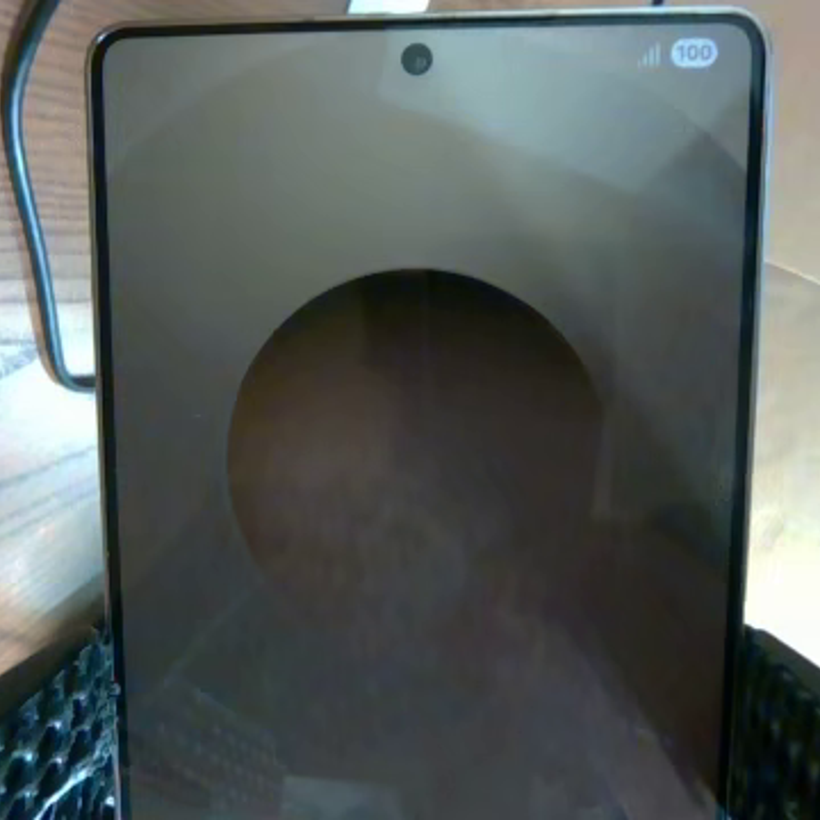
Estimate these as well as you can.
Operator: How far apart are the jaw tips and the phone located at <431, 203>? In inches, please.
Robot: 2.3
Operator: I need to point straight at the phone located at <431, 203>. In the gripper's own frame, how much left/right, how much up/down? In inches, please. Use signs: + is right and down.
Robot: [0.1, -2.2]
